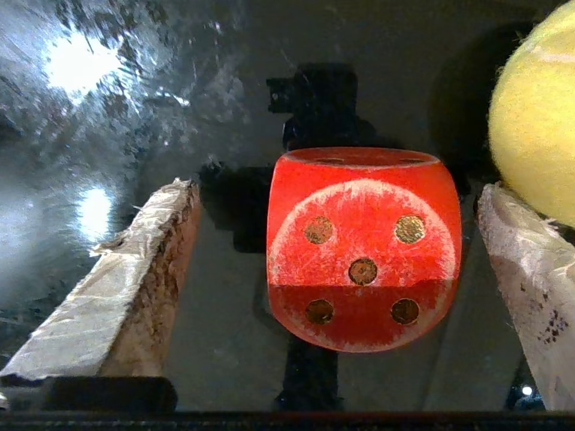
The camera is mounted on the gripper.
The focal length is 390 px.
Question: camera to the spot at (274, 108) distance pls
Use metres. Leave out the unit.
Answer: 0.133

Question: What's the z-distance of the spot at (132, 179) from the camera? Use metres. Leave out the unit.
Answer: 0.145

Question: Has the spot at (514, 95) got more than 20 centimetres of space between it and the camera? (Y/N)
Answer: N

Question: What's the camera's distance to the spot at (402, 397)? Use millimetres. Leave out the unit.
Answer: 162

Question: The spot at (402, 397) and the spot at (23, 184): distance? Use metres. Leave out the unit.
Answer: 0.174

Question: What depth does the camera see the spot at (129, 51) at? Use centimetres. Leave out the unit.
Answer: 13.2

